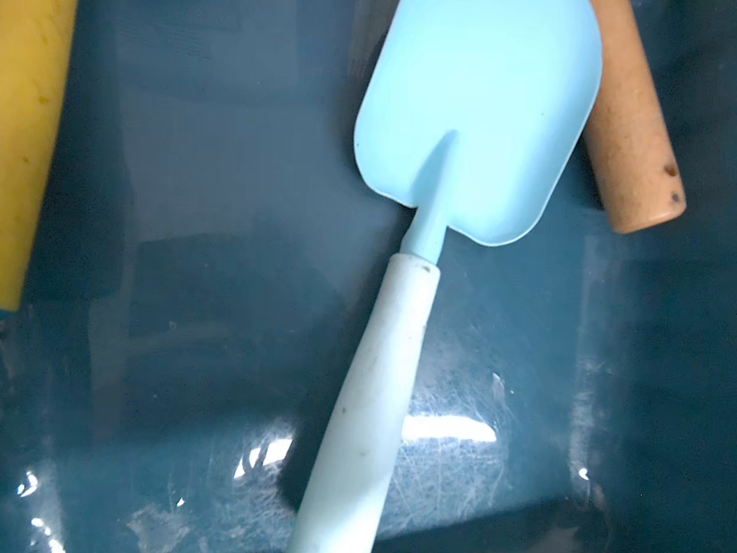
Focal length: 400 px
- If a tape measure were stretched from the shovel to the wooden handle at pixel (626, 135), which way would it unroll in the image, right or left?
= right
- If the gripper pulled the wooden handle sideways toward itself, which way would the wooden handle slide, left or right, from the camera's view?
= left
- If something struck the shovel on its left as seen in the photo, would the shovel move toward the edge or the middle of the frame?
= the edge
